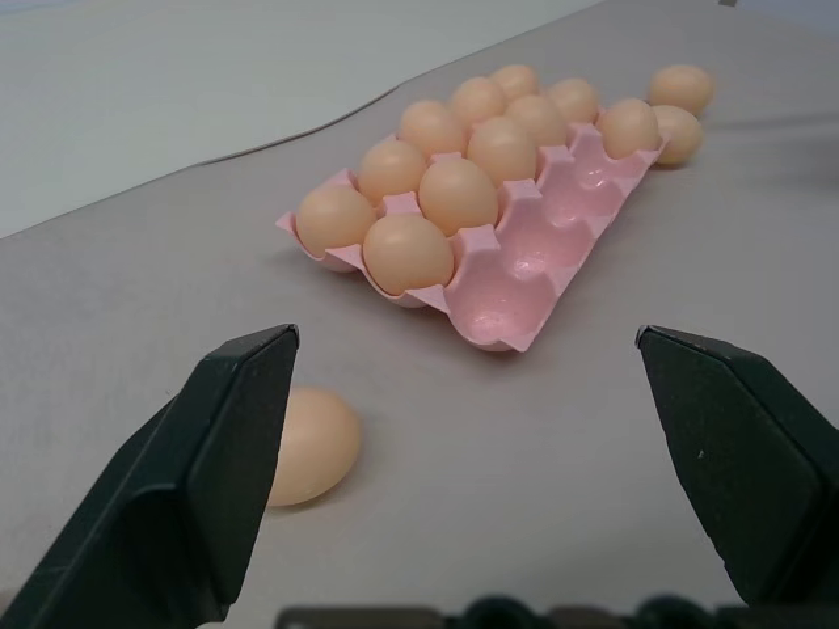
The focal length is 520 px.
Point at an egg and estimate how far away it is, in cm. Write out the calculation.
Location: (321, 429)
Edge pixels: (308, 499), (330, 391)
Span in the image = √((330 − 308)² + (499 − 391)²) = 110 px
Actual span ≈ 3.7 cm
Depth = focal length × actual span / span in the image = 520 × 3.7 / 110 = 17.5 cm
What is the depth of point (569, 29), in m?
0.55
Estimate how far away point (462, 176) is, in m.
0.25
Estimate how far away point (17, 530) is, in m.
0.17
